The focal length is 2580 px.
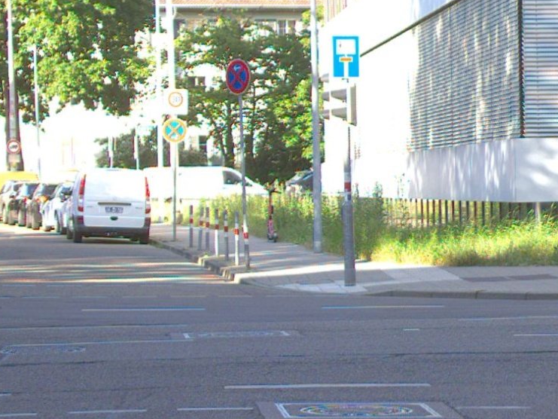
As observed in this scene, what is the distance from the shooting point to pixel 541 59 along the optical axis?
47262mm

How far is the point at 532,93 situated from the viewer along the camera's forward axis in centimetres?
4838

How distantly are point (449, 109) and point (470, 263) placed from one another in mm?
20907

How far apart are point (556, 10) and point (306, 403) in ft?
99.5

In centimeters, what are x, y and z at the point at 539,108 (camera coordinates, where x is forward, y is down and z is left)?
(4735, -186, -479)

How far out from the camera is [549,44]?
46.8m

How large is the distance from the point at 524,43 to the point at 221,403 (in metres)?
32.4

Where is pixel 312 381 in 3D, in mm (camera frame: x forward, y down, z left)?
(19117, 1267, -247)

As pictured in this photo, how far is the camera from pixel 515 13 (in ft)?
165

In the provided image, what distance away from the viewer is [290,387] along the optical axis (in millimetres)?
18574

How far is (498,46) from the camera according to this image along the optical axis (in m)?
52.7

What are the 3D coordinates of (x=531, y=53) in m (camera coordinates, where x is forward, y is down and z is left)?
(48.31, -2.91, -4.73)

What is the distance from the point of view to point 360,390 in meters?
18.4

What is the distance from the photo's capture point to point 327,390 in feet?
60.4

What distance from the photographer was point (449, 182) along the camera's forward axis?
60716mm
